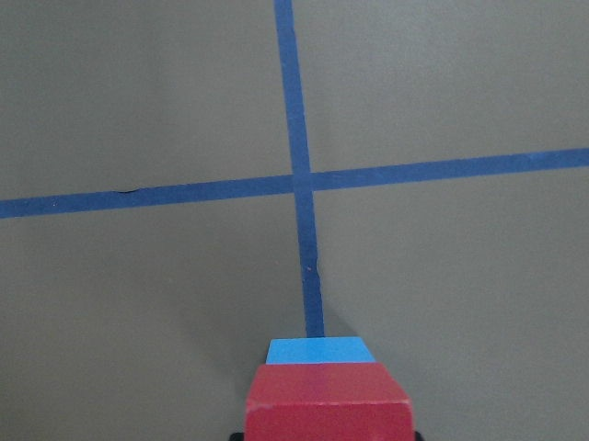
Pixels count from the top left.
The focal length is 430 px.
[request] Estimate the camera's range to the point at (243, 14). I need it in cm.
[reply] 23.5 centimeters
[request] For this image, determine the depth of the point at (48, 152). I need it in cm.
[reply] 23.7 centimeters
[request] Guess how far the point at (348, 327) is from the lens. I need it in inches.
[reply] 9.2 inches
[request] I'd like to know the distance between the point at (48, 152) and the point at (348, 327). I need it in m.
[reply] 0.192 meters
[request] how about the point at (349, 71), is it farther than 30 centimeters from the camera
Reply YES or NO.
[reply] NO
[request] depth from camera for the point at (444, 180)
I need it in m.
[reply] 0.232 meters
